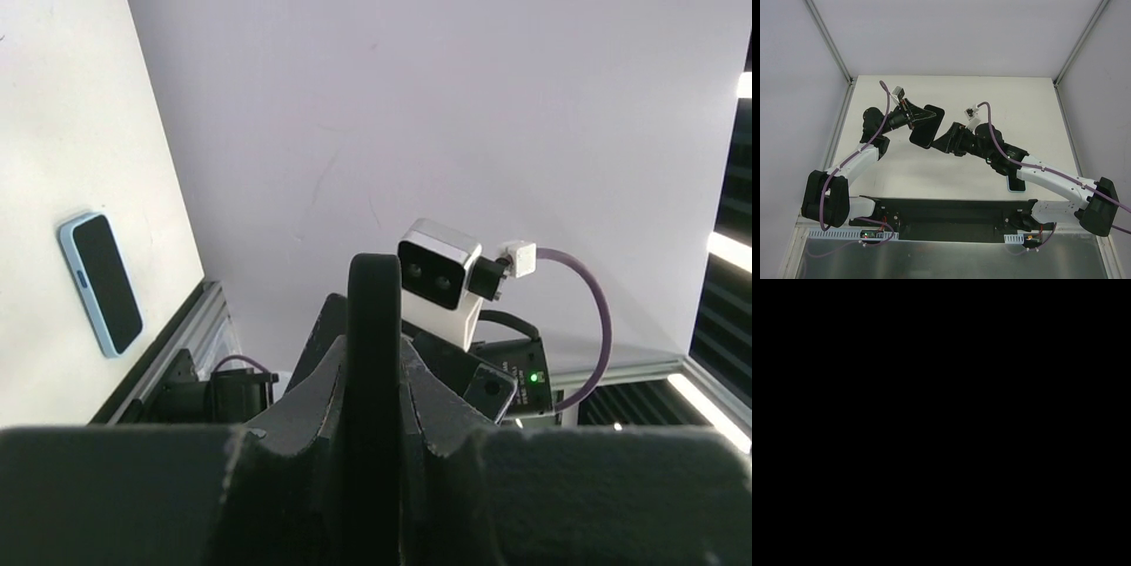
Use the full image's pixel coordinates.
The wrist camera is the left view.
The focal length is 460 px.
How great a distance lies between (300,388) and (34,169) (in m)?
0.456

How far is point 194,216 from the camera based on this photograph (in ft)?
2.626

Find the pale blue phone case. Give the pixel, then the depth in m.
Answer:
(101, 284), 0.480 m

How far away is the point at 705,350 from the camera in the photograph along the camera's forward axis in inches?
102.06

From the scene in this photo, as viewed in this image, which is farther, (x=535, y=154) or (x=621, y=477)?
(x=535, y=154)

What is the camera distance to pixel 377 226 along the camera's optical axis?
0.820m

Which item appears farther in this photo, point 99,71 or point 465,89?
point 465,89

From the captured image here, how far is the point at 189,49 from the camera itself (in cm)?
69.4

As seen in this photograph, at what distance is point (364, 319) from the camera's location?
0.103 m

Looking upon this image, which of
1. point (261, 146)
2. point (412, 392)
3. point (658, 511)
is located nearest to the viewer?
point (658, 511)

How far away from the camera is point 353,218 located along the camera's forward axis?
2.667ft

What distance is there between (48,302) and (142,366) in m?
0.176

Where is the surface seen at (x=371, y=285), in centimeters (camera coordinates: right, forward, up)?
(-0.2, 10.5, 0.1)

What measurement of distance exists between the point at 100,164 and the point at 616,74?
748 mm

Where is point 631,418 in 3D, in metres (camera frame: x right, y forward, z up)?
(1.944, 3.516, -0.978)

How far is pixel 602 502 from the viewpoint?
0.031 m

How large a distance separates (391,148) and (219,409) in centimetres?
48.0

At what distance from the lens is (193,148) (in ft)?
2.470
